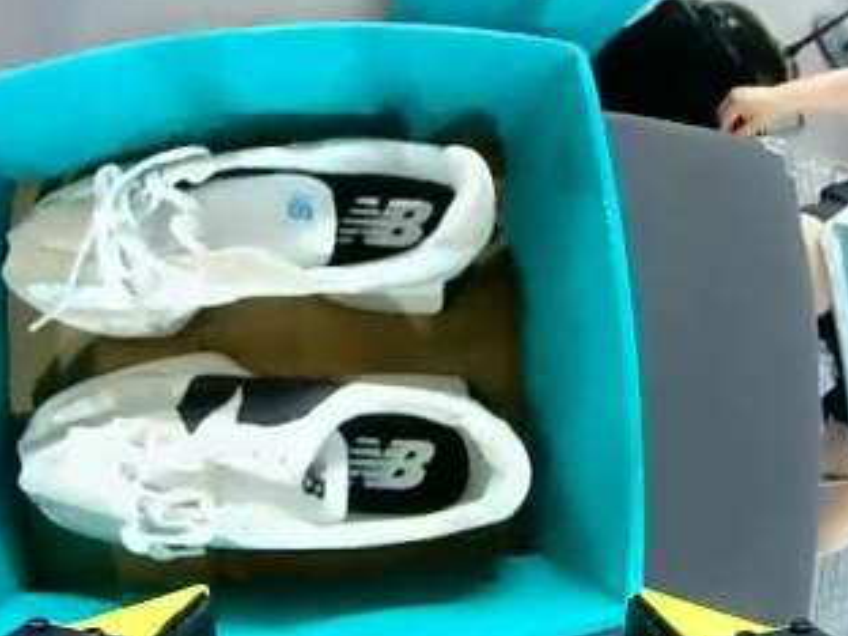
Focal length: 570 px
If someone behind the camera can't find the black insole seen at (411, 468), should I say check to the right or left of the white tongue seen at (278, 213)? Format: JSON
Answer:
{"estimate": "right"}
Would pushing the white tongue to the left, as seen from the camera, move it toward the black insole? Format: JSON
Answer:
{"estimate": "no"}
If x increases rightward in the image, is the image x of the shoebox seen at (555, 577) minus the image x of the shoe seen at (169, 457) negative or positive? Format: JSON
Answer:
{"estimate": "positive"}
When the shoe is pulled away from the shoebox, which side of the shoe goes first, right or left? Format: JSON
Answer:
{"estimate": "left"}
Viewed upside down, would the shoebox look higher in the photo than the black insole? Format: JSON
Answer:
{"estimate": "yes"}
With y growing downward, would a filter keeping objects whose y is smaller than the y of the black insole keep the shoebox? Format: JSON
Answer:
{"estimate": "no"}
